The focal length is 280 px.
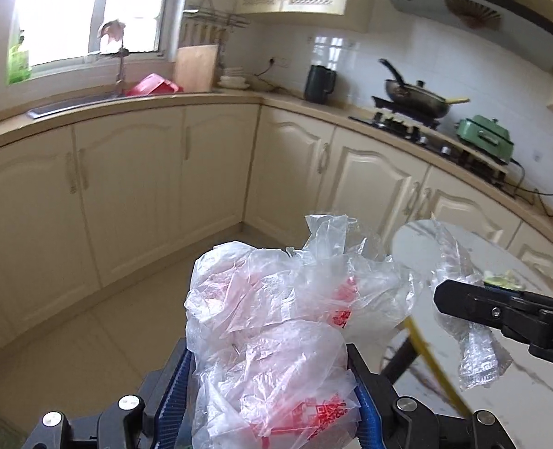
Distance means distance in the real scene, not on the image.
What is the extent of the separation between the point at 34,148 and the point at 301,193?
1.037 metres

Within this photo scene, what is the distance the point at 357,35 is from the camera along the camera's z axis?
1.356m

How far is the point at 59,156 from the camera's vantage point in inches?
24.71

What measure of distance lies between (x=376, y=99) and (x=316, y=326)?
116.2 cm

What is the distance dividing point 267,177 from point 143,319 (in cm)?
82.5

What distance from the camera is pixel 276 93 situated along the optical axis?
5.543 feet

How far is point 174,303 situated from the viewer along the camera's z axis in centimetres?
110.3

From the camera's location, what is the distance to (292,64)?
1636mm

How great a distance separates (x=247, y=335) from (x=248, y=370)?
2.0cm

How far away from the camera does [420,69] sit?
4.046 ft

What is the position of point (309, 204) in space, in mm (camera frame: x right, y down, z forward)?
(145, -88, 1273)

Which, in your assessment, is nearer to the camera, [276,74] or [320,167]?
[320,167]

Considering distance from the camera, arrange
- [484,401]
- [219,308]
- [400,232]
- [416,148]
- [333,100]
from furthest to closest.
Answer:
1. [333,100]
2. [416,148]
3. [400,232]
4. [484,401]
5. [219,308]

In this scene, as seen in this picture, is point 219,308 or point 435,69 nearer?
point 219,308

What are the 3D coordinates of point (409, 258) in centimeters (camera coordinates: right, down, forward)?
(19.3, 4.3, 39.1)

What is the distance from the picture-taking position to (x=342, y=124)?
1062 mm

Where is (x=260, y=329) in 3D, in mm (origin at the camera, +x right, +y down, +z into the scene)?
(-7, 43, 115)

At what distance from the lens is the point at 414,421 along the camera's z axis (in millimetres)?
61

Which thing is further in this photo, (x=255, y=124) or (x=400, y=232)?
(x=255, y=124)

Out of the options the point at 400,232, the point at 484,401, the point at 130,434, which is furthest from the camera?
the point at 400,232

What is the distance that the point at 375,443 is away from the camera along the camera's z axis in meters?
0.063

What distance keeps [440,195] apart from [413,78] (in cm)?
77.2

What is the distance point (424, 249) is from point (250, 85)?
1526mm
